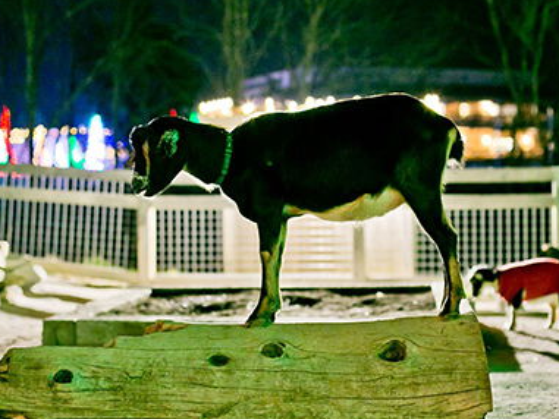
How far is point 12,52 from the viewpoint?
72.2 ft

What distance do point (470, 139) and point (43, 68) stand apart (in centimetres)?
1230

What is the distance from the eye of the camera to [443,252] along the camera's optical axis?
3791 mm

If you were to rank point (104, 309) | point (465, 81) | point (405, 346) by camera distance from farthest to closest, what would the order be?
point (465, 81)
point (104, 309)
point (405, 346)

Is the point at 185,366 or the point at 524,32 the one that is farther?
the point at 524,32

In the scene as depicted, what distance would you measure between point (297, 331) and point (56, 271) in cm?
897

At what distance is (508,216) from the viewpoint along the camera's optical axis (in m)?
11.1

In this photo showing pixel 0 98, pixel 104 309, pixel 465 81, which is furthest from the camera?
pixel 465 81

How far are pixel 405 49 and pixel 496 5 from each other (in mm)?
2554

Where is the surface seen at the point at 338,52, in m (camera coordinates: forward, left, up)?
(23.48, -1.50, 4.03)

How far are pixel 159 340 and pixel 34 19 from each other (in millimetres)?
18115

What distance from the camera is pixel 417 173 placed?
373cm

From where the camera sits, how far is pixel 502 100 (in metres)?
28.6

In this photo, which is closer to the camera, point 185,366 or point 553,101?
point 185,366

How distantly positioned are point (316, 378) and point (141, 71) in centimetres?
2171

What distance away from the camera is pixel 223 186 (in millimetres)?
3906

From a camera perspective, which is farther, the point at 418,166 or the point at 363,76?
the point at 363,76

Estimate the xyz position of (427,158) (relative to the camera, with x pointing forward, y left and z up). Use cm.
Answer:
(373, -60, 21)

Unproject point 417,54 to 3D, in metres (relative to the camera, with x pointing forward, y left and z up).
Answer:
(23.92, -3.60, 4.04)

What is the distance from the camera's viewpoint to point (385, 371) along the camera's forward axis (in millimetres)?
3583

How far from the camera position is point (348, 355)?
363cm

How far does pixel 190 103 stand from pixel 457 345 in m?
21.5

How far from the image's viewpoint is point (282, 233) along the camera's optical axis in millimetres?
3864
